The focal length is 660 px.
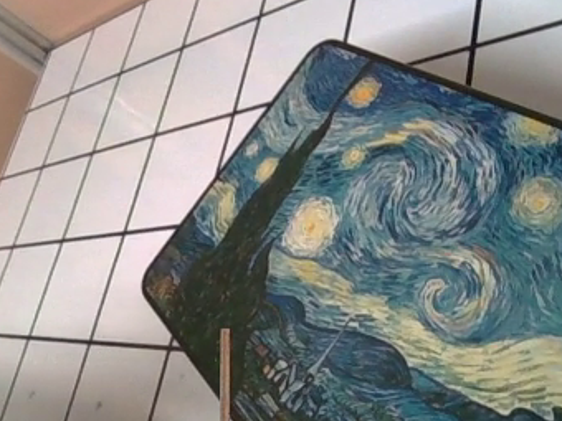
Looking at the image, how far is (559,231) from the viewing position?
0.24 meters

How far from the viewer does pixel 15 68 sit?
89.7cm

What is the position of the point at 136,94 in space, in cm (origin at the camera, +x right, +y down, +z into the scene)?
(-14.8, -11.8, 66.3)

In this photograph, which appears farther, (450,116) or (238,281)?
(238,281)

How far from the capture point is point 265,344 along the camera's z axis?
296 mm

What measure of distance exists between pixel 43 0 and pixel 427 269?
2.439 feet

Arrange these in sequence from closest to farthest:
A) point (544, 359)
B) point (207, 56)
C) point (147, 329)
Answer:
point (544, 359), point (147, 329), point (207, 56)

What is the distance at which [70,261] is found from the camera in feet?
1.97

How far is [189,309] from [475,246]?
0.15 m

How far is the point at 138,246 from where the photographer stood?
0.54 meters

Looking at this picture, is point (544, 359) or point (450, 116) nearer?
point (544, 359)

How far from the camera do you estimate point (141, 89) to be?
2.161 ft

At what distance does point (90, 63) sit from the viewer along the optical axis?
768 mm

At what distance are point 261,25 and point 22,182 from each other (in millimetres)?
358

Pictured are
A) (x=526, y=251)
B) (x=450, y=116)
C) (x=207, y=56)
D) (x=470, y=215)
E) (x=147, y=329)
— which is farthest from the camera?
(x=207, y=56)

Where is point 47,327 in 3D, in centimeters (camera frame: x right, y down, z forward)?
(-21.5, 10.8, 57.5)

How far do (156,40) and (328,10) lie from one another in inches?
9.26

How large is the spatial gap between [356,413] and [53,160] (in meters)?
0.56

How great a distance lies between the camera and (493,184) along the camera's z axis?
0.26 meters

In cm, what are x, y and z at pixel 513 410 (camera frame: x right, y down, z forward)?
(7.6, 6.6, 22.0)

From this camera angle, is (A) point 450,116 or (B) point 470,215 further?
(A) point 450,116

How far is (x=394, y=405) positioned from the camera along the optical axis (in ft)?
0.81

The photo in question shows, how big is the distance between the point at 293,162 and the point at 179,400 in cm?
19.4
